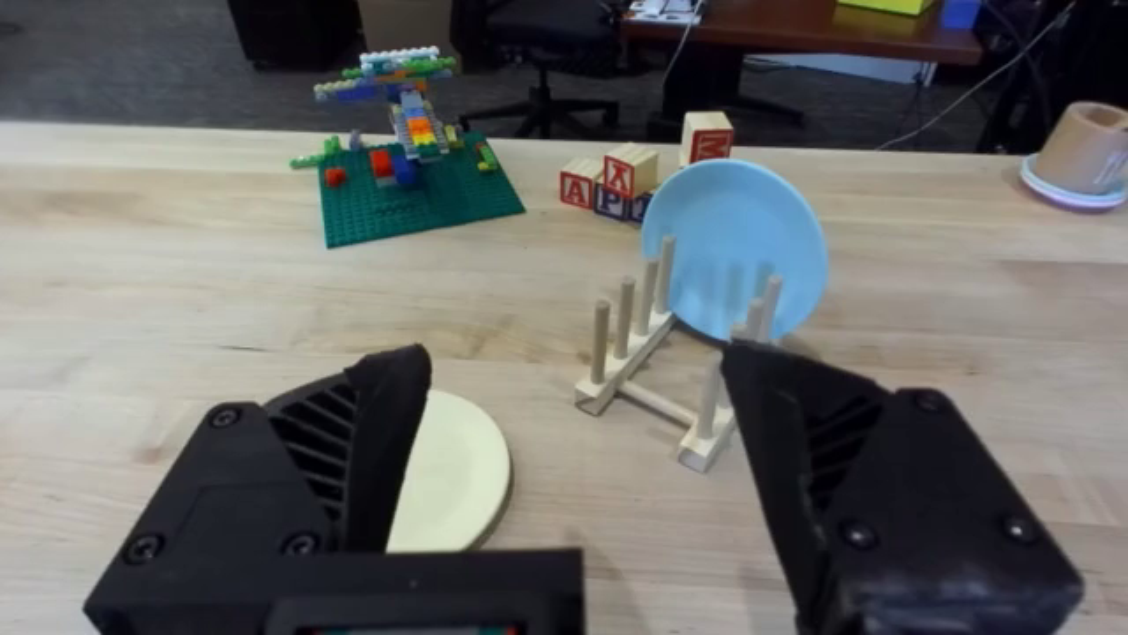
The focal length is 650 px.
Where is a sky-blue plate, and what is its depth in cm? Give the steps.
Pixel: (734, 212)
Edge pixels: (691, 166), (782, 333)
Size in pixels = √((782 - 691)² + (333 - 166)²) = 190 px
Actual size ≈ 11.2 cm
Distance from the camera = focal length · actual size / size in pixels = 650 · 11.2 / 190 = 38.3 cm
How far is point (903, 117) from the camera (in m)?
2.77
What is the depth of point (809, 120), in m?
2.73
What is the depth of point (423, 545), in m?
0.30
